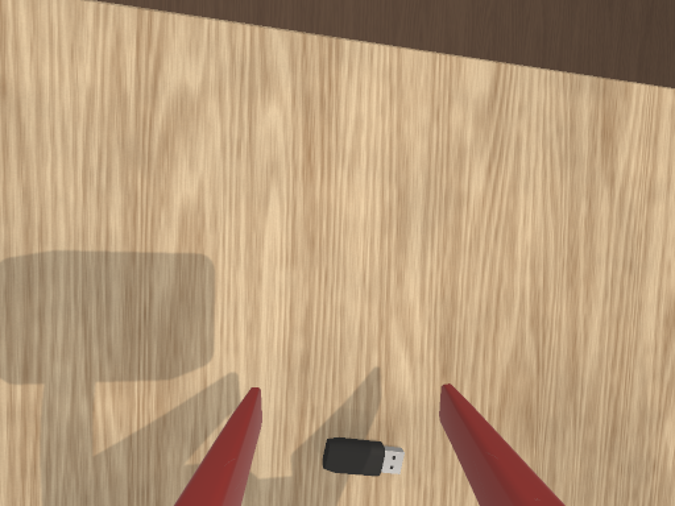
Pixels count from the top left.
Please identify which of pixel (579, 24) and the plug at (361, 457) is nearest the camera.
The plug at (361, 457) is closer to the camera.

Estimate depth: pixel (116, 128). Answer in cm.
Somewhere near 15.4 centimetres.

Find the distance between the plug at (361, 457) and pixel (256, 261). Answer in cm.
It comes to 11.4 centimetres.

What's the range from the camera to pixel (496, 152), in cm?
Pixel (496, 152) sits about 19.2 centimetres away.

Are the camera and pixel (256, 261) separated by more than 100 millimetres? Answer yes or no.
yes

